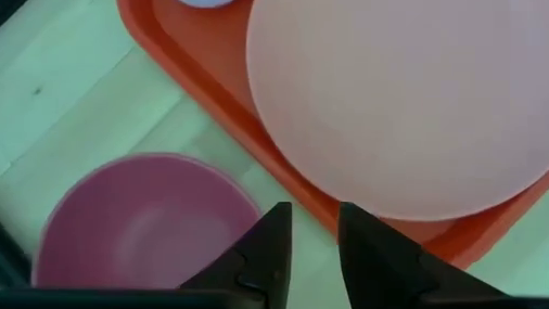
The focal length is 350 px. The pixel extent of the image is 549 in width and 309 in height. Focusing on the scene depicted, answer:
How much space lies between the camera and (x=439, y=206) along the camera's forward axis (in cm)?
25.9

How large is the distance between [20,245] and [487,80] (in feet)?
1.320

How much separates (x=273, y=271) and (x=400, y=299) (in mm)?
23

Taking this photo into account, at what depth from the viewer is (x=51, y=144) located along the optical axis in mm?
291

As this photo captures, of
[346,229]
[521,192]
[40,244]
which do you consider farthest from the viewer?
[521,192]

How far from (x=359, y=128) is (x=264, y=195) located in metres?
0.093

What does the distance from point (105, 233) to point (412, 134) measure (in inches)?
9.66

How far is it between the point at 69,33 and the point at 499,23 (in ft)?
1.168

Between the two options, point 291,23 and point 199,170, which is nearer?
point 199,170

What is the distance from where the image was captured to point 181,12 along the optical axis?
29.2 cm

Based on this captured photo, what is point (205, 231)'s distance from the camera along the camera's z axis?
27.4 centimetres

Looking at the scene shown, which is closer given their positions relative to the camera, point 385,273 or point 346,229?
point 385,273

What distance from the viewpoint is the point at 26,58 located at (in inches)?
11.71

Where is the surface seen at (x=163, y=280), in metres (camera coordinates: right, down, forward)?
(-0.087, 0.099, 0.273)

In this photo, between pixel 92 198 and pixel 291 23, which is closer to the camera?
pixel 92 198

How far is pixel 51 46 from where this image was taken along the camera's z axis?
0.974 feet

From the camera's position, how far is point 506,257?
0.272m

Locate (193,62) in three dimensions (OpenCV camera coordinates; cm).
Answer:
(-6.6, -7.5, 28.7)

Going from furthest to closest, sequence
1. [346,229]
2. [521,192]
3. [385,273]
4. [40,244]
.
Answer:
[521,192]
[40,244]
[346,229]
[385,273]

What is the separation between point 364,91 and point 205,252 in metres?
0.179

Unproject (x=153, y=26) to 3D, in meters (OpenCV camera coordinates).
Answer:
(-0.099, -0.105, 0.286)

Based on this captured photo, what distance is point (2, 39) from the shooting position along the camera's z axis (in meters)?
0.299

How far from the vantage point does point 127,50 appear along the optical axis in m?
0.294
